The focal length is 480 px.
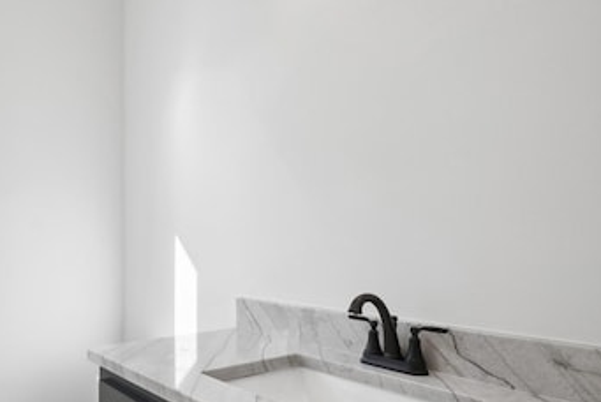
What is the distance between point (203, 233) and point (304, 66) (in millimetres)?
696

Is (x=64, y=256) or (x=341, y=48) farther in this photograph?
(x=64, y=256)

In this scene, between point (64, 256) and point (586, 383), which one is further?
point (64, 256)

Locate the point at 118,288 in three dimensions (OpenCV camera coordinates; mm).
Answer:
(-892, 427, 2200)

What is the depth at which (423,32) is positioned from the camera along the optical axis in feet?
4.04

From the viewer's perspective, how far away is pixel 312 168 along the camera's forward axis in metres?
1.43

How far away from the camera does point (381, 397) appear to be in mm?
1066

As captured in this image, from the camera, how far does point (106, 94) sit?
2223mm

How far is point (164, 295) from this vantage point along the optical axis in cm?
195

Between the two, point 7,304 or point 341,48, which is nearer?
point 341,48

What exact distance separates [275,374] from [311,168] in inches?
23.1

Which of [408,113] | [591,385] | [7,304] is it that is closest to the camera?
[591,385]

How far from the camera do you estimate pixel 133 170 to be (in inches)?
85.9

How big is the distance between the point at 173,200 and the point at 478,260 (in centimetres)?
120

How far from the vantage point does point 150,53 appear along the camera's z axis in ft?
6.90

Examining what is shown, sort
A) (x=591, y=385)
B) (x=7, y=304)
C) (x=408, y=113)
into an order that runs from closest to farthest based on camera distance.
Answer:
(x=591, y=385)
(x=408, y=113)
(x=7, y=304)

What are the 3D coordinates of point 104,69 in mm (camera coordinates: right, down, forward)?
(-944, -628, 2225)

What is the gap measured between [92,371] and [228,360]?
50.9 inches

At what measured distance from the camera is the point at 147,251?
2.06 m

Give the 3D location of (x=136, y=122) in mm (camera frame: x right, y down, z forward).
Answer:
(-772, -364, 2172)

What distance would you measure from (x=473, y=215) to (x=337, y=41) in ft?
1.97

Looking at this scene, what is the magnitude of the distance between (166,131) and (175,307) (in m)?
0.74

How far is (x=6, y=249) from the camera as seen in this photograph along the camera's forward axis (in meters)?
1.82
